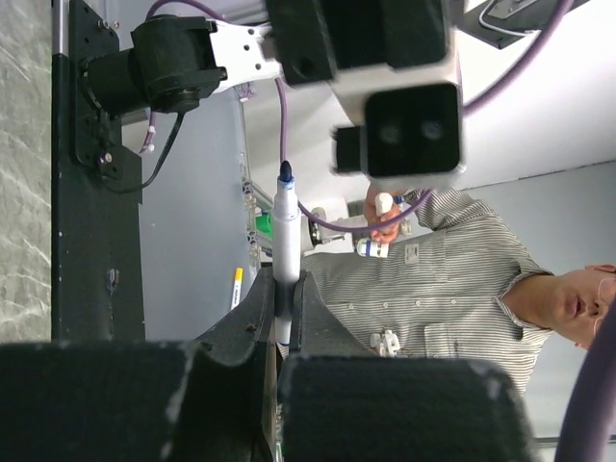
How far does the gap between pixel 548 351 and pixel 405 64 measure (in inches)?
96.65

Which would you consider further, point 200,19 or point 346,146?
point 200,19

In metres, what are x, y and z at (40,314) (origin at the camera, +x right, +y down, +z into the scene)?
(-0.227, 0.069, 0.319)

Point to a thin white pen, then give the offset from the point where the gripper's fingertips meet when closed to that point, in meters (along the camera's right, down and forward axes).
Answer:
(286, 226), offset (0.000, -0.020, -0.037)

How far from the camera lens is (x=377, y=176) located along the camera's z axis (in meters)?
0.163

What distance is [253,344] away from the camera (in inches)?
3.01

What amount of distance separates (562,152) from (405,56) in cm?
250.7

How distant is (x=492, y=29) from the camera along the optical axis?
0.608 metres

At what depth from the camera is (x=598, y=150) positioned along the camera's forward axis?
215.7 centimetres

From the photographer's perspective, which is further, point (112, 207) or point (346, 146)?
point (112, 207)

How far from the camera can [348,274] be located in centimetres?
109.1

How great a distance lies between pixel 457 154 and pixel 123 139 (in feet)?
1.419

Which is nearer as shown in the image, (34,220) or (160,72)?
(34,220)

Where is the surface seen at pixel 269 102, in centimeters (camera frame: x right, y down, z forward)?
(-12.4, -43.1, 123.9)

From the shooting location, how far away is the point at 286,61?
5.38 inches

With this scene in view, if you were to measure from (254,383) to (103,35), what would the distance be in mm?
526

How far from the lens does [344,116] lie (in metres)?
1.397

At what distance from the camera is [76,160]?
0.384m
